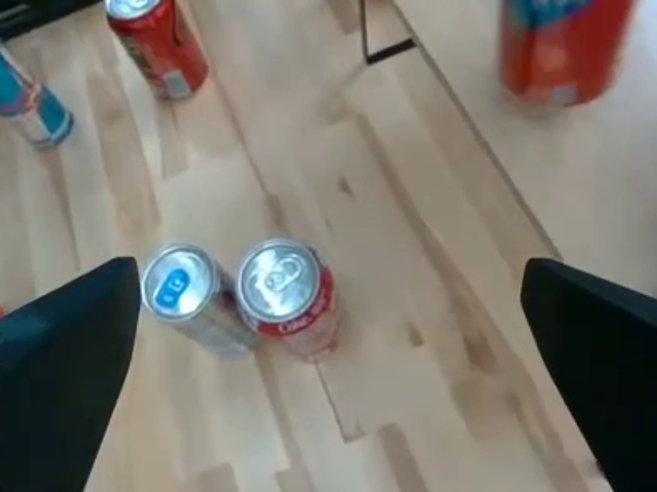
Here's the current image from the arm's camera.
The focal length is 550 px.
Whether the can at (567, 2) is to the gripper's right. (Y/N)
Y
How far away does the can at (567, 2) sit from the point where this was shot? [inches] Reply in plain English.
Maybe 9.6 in.
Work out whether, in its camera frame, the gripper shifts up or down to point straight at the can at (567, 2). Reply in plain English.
Head up to aim at the can at (567, 2).
